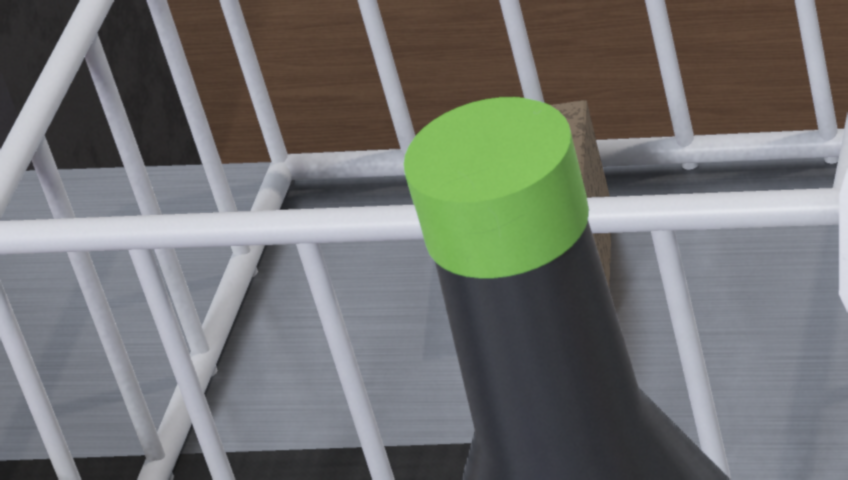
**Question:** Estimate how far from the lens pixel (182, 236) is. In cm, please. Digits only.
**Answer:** 80

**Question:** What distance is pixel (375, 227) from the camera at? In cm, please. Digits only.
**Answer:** 78

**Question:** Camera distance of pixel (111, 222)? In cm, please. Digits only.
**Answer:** 81

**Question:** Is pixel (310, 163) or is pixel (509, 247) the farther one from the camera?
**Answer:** pixel (310, 163)

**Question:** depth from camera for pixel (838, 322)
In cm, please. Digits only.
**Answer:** 93

